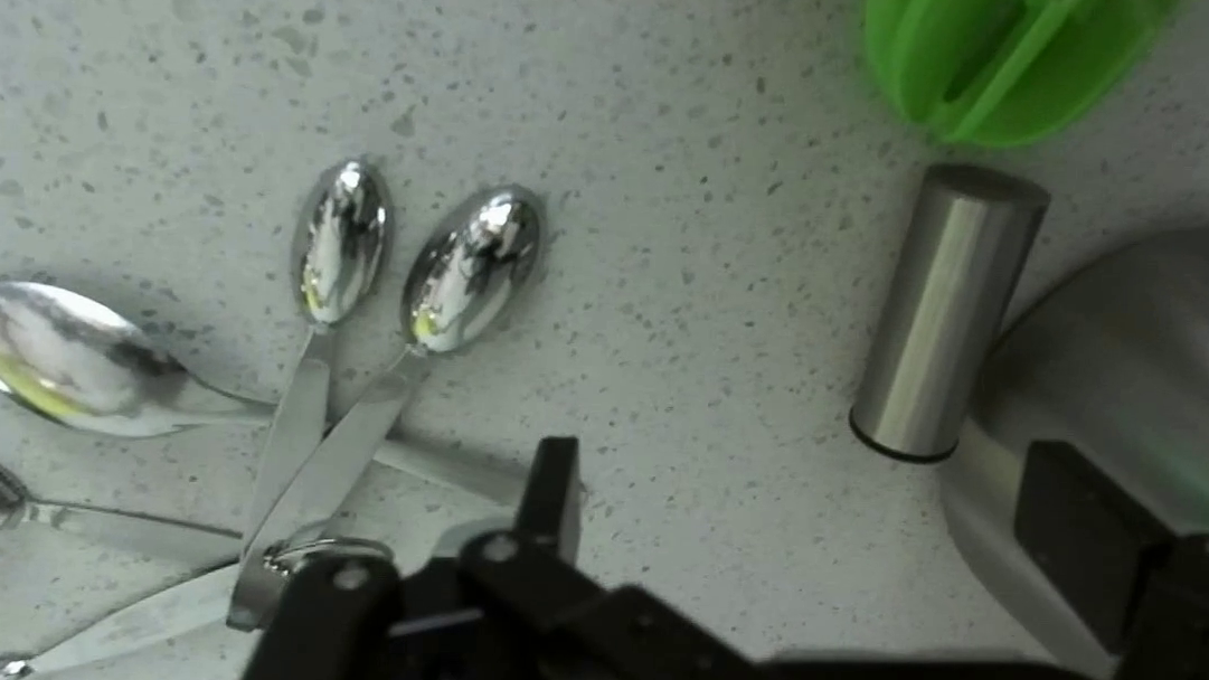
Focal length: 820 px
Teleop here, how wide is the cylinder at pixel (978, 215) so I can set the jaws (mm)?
31 mm
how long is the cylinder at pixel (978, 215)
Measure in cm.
8.4 cm
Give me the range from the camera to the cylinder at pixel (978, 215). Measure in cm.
20.6 cm
